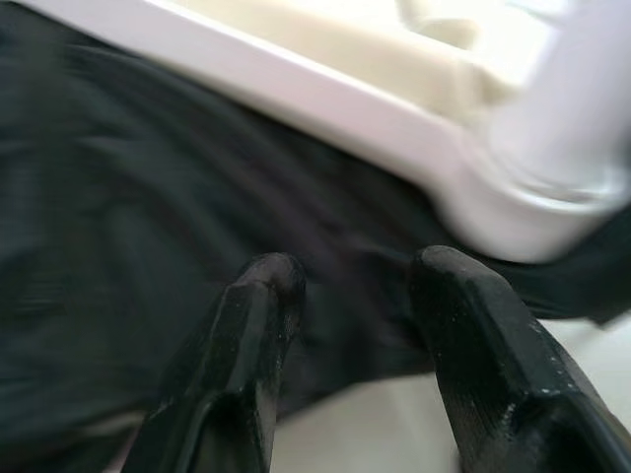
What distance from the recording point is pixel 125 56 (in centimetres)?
20.4

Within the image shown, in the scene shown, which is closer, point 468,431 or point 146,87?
point 468,431

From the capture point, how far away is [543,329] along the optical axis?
0.206ft

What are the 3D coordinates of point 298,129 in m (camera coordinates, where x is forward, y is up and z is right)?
(0.176, 0.046, -0.010)

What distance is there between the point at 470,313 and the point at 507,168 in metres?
0.076

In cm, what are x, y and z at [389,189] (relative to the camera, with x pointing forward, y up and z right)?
(15.8, 1.8, 2.7)

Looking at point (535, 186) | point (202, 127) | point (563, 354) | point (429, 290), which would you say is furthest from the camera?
point (202, 127)

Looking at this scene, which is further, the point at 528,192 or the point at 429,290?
the point at 528,192

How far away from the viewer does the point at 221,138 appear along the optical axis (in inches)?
6.91

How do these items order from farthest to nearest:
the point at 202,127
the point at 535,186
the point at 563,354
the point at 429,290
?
the point at 202,127, the point at 535,186, the point at 429,290, the point at 563,354

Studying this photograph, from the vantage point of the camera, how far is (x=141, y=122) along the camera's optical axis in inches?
7.31

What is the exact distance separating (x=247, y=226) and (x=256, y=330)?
95 millimetres

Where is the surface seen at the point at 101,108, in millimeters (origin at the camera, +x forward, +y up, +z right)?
(190, 61, -105)

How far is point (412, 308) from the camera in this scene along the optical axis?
0.326 ft

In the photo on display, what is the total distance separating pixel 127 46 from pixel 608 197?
0.737 ft

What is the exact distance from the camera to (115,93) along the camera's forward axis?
0.194m

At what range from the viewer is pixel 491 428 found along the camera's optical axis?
0.201 ft

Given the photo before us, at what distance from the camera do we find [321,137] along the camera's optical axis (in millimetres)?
170

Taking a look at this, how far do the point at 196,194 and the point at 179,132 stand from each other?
0.117 ft

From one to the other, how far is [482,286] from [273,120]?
0.134 metres

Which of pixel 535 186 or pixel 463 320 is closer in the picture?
pixel 463 320

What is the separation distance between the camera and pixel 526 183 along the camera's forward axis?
12.5cm
